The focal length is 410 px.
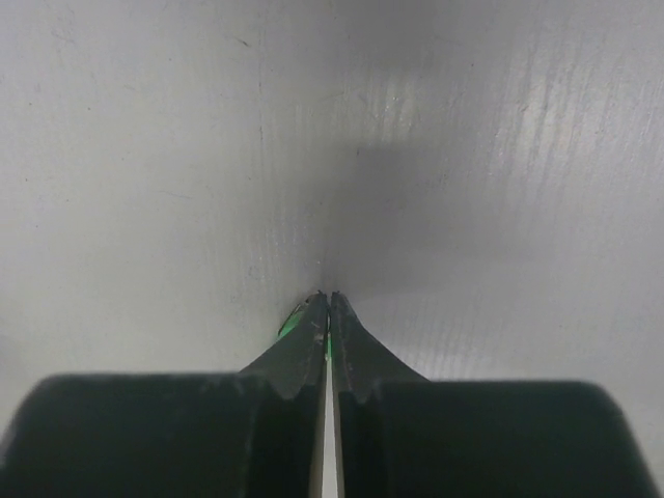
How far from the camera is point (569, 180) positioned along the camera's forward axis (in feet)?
0.39

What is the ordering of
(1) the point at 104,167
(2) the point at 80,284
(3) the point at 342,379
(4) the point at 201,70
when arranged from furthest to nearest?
1. (2) the point at 80,284
2. (1) the point at 104,167
3. (4) the point at 201,70
4. (3) the point at 342,379

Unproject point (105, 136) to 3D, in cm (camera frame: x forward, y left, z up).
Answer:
(15.2, 8.6, 4.5)

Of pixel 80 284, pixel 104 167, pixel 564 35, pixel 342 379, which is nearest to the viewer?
pixel 342 379

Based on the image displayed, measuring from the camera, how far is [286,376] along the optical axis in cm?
7.6

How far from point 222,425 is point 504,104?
0.12m

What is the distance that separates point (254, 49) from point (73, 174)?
0.09 m

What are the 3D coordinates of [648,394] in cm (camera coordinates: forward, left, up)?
(13.8, -10.9, -4.9)

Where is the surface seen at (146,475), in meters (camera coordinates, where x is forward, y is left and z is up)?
(0.029, 0.013, -0.016)

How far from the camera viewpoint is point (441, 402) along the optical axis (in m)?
0.03

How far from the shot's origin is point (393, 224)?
0.453 ft

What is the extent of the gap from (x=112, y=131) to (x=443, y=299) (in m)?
0.14

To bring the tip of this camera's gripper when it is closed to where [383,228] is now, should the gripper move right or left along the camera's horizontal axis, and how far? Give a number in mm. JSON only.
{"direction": "right", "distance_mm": 19}

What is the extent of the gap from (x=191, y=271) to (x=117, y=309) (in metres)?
0.05

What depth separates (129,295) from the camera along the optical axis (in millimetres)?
179

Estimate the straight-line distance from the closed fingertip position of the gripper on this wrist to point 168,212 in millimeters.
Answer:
72

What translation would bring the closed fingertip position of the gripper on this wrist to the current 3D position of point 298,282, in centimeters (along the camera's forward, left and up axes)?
(0.6, 1.2, 0.7)

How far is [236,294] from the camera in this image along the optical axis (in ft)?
0.54

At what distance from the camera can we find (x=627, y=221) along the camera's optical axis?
0.394ft

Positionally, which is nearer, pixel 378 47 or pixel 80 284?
pixel 378 47

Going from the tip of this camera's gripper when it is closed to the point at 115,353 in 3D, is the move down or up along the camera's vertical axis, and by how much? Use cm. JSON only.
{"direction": "down", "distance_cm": 3.1}

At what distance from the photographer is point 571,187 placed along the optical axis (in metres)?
0.12

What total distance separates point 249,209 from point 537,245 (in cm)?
9.9

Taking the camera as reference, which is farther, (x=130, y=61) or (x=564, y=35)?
(x=130, y=61)

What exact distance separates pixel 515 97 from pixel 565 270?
5.7 cm

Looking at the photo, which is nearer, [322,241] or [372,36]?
[372,36]

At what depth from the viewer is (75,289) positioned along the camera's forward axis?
0.18 meters
